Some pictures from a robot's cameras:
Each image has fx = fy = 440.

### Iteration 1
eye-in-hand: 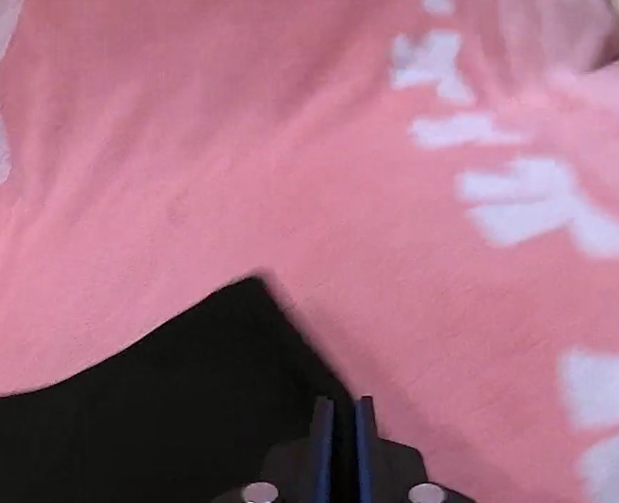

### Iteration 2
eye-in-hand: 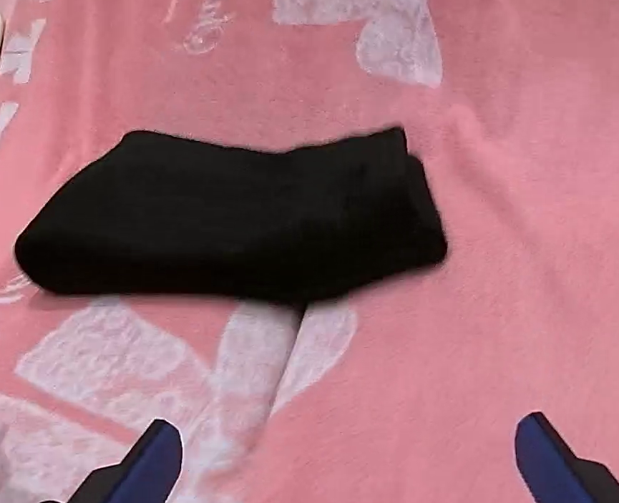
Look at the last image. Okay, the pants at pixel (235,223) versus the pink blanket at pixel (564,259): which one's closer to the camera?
pink blanket

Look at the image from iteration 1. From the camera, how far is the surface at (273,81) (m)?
0.430

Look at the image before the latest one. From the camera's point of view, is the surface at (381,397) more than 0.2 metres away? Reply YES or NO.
NO

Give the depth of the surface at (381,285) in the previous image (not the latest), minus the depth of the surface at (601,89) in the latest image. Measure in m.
-0.183

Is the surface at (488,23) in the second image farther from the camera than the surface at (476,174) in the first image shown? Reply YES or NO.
YES

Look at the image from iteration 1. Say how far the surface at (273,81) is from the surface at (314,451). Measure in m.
0.408

